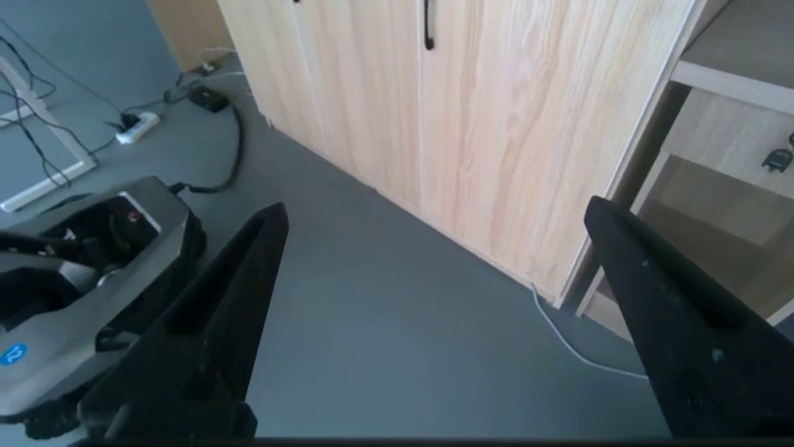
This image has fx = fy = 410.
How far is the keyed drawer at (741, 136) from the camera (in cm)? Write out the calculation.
True span ≈ 9.9 cm
Edges: (728, 173), (752, 106)
Apparent span = √((752 - 728)² + (173 - 106)²) = 71 px
Depth = focal length · true span / apparent span = 410 · 9.9 / 71 = 57.2 cm
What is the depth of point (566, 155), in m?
0.735
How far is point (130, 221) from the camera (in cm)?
100.4
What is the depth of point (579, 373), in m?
0.950
